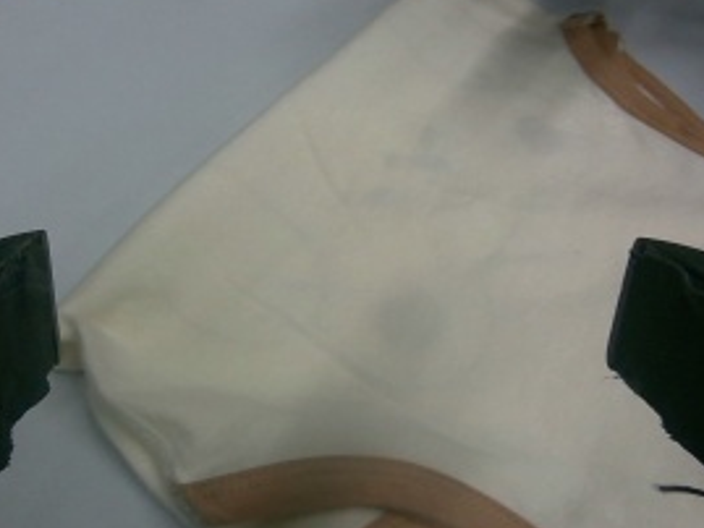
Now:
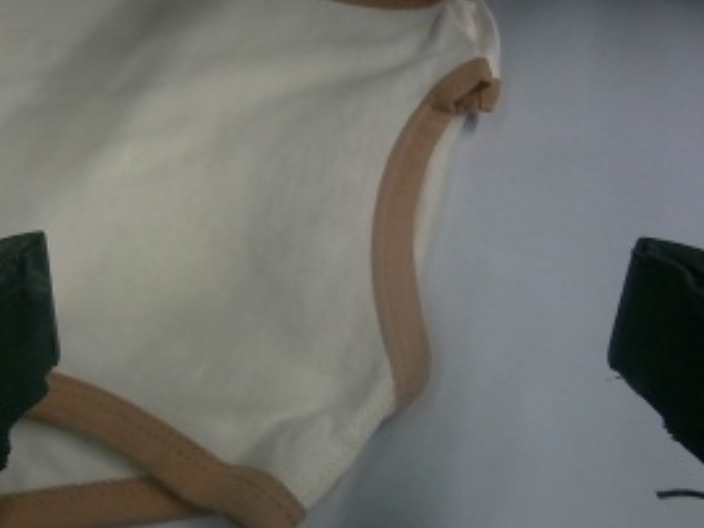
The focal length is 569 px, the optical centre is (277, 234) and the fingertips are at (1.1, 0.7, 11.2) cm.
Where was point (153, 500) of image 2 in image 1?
out of view
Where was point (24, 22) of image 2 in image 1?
[409, 104]
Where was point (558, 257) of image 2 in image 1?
out of view
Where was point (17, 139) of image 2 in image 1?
[416, 230]
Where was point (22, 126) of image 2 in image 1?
[419, 217]
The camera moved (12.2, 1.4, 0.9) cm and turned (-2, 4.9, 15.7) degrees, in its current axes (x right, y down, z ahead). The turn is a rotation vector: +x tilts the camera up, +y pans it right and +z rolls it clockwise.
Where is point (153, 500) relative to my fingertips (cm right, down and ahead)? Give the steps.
Match in image 1: out of view, so can't triangulate
Estimated depth ≈ 13.5 cm
Right of the camera = (x − centre x) × depth / focal length = (153 − 277) × 13.5 / 569 = -2.9 cm
Down from the camera = (y − centre y) × depth / focal length = (500 − 234) × 13.5 / 569 = 6.3 cm
Offset = (right, down, depth) − fingertips = (-2.9, 6.3, 13.5) − (1.1, 0.7, 11.2) = (-4.0, 5.6, 2.3) cm
Would the fingertips close on that exact spot? no
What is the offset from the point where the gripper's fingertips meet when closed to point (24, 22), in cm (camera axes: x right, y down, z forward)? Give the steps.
Match in image 1: (409, 104)
Lens distortion: small
Without the rotation = (409, 104) rotated by (2, -4.9, -15.7) degrees = (318, 61)
Disparity in x = 318 − 24 = 294 px
Pixels from centre = 318 − 277 = 41 px
Depth = (focal length × move right − pixels from centre × move ahead) / disparity = (569 × 12.2 − 41 × 0.9) / 294 = (6941.8 − 36.9) / 294 = 6904.9 / 294 = 23.5 cm
Right of the camera ≈ -10.5 cm
Down from the camera ≈ -8.9 cm
Offset = (right, down, depth) − fingertips = (-10.5, -8.9, 23.5) − (1.1, 0.7, 11.2) = (-11.6, -9.6, 12.3) cm
Would the fingertips close on that exact spot? no
